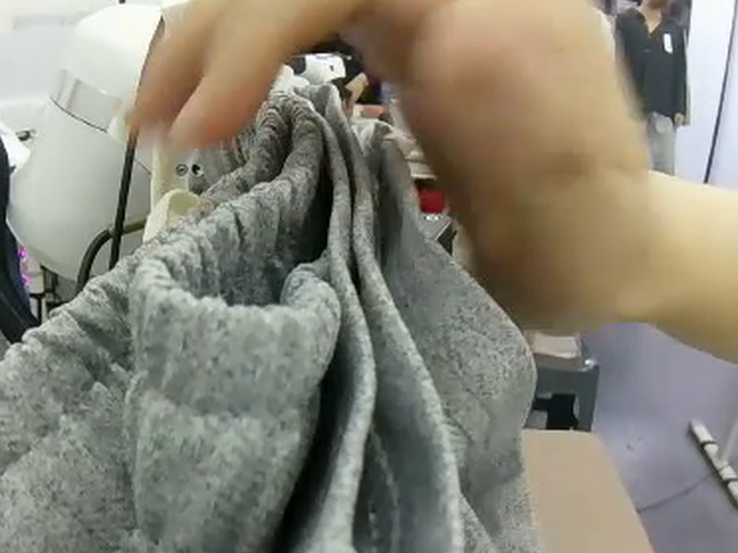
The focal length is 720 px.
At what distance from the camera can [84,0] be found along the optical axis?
8.275 ft

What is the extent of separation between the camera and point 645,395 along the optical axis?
2.680m

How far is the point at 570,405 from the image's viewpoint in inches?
84.88

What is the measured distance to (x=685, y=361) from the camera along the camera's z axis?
2979 millimetres

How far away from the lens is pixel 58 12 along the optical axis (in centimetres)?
256.2

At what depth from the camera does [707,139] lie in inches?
215.38

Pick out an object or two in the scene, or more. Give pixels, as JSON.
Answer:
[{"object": "gathered cloth", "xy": [288, 480]}]

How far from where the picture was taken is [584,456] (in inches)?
34.28

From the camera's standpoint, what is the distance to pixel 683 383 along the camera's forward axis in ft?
9.160

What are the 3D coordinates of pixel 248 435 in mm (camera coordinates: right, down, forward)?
(-13, 17, 75)
